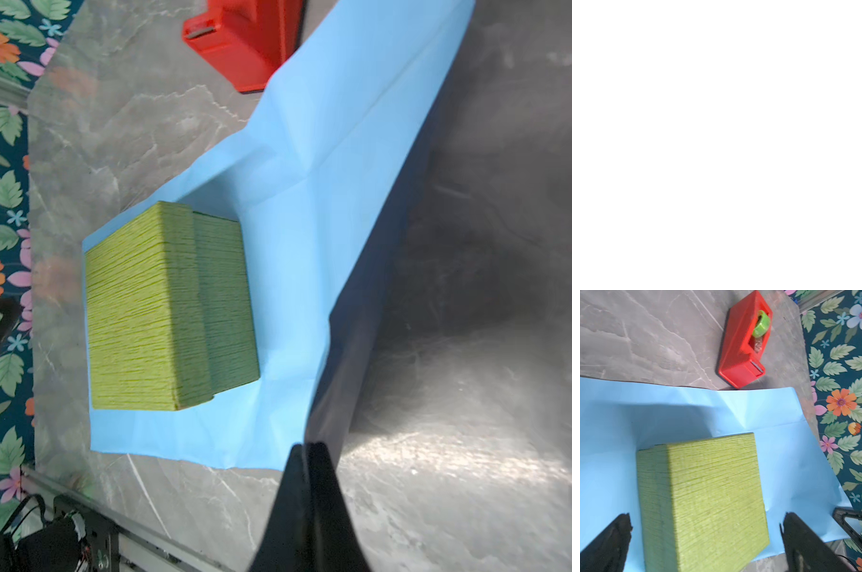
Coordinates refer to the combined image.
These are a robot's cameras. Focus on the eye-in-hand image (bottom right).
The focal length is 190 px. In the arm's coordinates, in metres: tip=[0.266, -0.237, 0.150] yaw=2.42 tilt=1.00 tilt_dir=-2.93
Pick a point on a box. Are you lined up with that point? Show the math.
Box: at (704, 502)
Where the gripper would land if lowered vertically: (614, 499)
Gap right in the image ~ 0.055 m
Gap up in the image ~ -0.001 m
Image right, in the arm's axes = (cos(yaw), sin(yaw)) = (cos(2.42), sin(2.42)) = (-0.751, 0.661)
Image up, in the arm's axes = (-sin(yaw), cos(yaw)) = (-0.661, -0.751)
Move = gap right * image right + gap up * image up = 0.055 * (-0.751, 0.661) + (-0.001) * (-0.661, -0.751) = (-0.041, 0.037) m
New position = tip + move = (0.266, -0.237) + (-0.041, 0.037) = (0.225, -0.200) m
Length of the move = sqrt((-0.041)**2 + 0.037**2) = 0.055 m
Lined up (within 0.02 m)? 0.055 >= 0.02, so no
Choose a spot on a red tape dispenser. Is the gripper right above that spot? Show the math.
Red tape dispenser: at (745, 340)
Where the gripper would land if lowered vertically: (614, 499)
Gap right in the image ~ 0.156 m
Gap up in the image ~ 0.221 m
Image right, in the arm's axes = (cos(yaw), sin(yaw)) = (cos(2.42), sin(2.42)) = (-0.751, 0.661)
Image up, in the arm's axes = (-sin(yaw), cos(yaw)) = (-0.661, -0.751)
Move = gap right * image right + gap up * image up = 0.156 * (-0.751, 0.661) + 0.221 * (-0.661, -0.751) = (-0.263, -0.063) m
New position = tip + move = (0.266, -0.237) + (-0.263, -0.063) = (0.003, -0.300) m
Length of the move = sqrt((-0.263)**2 + (-0.063)**2) = 0.270 m
Lined up (within 0.02 m)? 0.270 >= 0.02, so no
